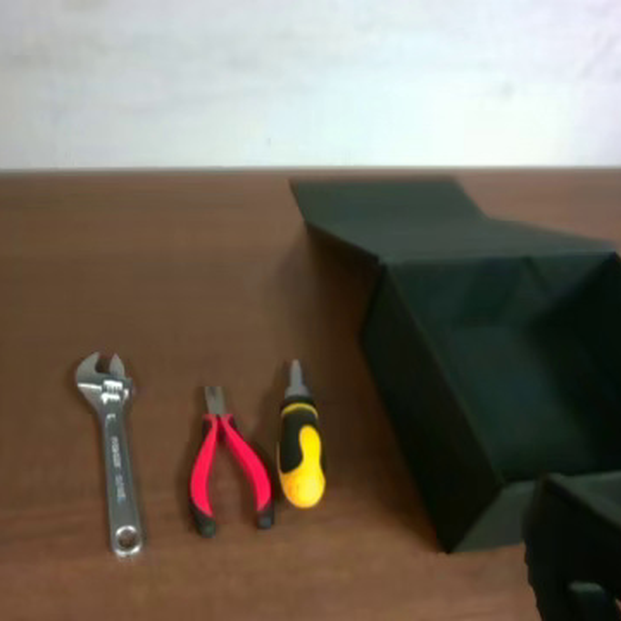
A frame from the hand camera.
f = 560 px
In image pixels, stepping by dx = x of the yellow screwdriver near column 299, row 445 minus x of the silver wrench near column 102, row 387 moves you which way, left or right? right
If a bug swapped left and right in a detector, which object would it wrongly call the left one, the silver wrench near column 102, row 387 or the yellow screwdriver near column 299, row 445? the yellow screwdriver
